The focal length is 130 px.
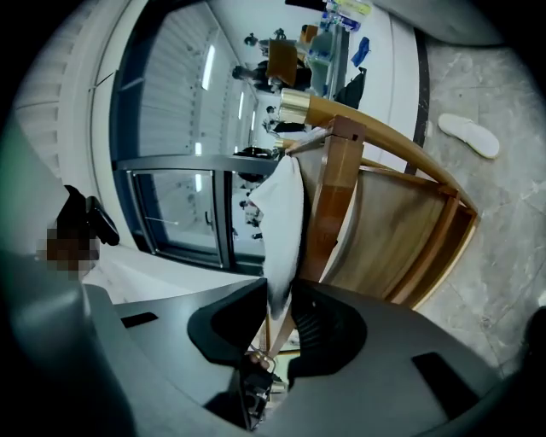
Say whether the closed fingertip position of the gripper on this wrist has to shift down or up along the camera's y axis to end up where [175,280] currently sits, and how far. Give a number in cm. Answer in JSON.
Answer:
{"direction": "down", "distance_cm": 48.8}

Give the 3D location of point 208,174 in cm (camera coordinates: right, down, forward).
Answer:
(-41.2, -26.3, 70.9)

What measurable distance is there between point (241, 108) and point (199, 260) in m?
4.768

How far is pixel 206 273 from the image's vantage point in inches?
40.34

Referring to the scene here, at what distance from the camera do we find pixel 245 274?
3.609 ft

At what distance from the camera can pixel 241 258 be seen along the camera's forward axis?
1245mm

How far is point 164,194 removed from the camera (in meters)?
0.818

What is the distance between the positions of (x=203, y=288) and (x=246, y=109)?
196.25 inches

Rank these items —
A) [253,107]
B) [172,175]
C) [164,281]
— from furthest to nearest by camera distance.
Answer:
1. [253,107]
2. [164,281]
3. [172,175]

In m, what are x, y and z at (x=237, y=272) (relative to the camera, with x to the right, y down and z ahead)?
(-0.356, 0.499, 1.102)

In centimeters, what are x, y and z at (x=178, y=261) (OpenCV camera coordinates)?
(-95.7, 42.7, 105.3)

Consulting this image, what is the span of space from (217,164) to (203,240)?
0.722m

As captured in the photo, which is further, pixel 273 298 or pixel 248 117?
pixel 248 117

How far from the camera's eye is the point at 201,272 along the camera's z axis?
3.353 ft

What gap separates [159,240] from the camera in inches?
40.32

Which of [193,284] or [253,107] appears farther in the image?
[253,107]

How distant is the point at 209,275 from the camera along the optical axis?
1019 mm

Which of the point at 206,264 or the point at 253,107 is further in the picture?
the point at 253,107

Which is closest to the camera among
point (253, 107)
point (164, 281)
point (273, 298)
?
point (273, 298)

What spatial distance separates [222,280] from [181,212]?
2.183 feet

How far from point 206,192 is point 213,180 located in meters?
0.133

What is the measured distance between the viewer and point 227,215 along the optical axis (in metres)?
0.887

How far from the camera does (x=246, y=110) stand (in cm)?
355.5

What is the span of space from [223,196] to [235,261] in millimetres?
702

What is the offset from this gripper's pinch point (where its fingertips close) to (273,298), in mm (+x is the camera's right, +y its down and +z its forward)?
(4, 21, 2)

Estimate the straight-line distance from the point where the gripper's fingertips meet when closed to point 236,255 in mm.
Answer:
1269
